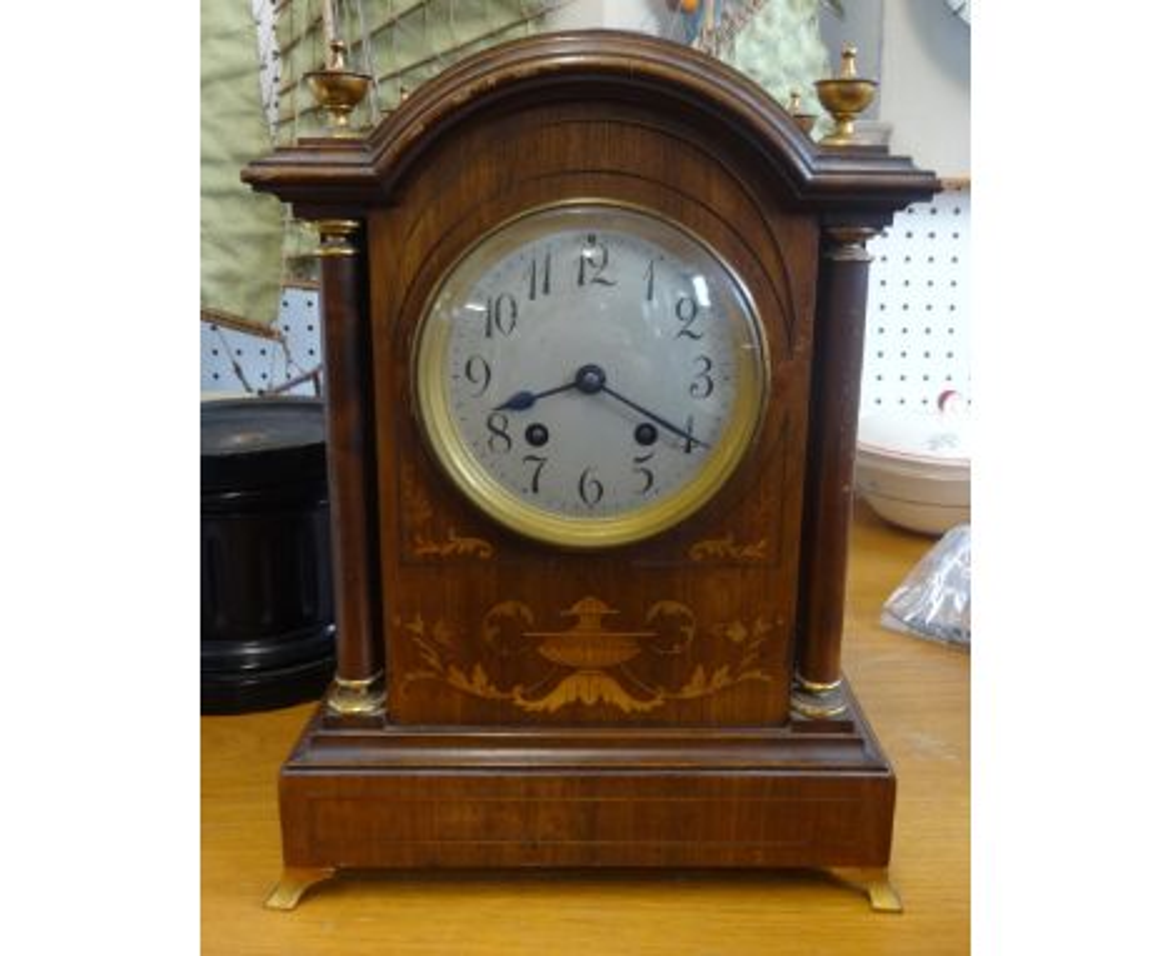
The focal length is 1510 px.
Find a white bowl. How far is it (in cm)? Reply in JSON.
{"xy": [917, 469], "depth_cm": 92.5}
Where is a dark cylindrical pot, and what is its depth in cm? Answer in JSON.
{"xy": [263, 554], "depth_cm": 72.5}
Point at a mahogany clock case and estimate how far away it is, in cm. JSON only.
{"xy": [614, 626], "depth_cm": 62.2}
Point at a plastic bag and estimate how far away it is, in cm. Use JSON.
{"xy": [937, 594], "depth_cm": 83.2}
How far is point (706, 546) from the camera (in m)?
0.617
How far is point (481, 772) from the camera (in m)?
0.616
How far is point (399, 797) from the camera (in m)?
0.615
